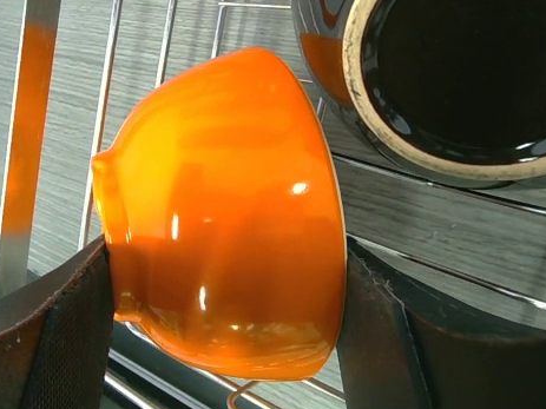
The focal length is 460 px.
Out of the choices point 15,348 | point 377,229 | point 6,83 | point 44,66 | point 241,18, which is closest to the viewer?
point 15,348

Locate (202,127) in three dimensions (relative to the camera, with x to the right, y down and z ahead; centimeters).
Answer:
(-1.9, -2.1, 12.5)

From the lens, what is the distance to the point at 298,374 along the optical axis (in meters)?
0.14

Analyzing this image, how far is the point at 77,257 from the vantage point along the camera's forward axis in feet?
0.40

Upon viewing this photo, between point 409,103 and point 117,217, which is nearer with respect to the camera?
point 409,103

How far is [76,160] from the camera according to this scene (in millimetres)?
305

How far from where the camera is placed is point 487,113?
91 mm

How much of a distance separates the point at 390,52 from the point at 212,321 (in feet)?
0.26

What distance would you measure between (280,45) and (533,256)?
0.482ft

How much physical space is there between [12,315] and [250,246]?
0.185 feet

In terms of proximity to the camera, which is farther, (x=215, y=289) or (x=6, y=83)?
(x=6, y=83)

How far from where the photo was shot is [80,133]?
0.989 ft

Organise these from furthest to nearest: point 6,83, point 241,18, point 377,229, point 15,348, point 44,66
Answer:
point 6,83 > point 241,18 > point 377,229 > point 44,66 > point 15,348

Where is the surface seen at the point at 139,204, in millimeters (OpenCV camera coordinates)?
(-37, 0, 125)

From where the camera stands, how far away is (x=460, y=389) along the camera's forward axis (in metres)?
0.07

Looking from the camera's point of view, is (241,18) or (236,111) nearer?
(236,111)

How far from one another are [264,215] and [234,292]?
0.073 ft

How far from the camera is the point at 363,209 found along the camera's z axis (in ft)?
0.72

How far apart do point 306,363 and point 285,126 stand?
6.7cm

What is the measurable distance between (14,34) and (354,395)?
0.34 meters

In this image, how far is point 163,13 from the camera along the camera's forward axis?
0.861 ft

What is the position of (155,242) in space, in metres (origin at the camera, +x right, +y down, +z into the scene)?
(-0.032, 0.010, 0.123)

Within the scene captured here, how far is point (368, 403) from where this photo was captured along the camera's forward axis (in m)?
0.11
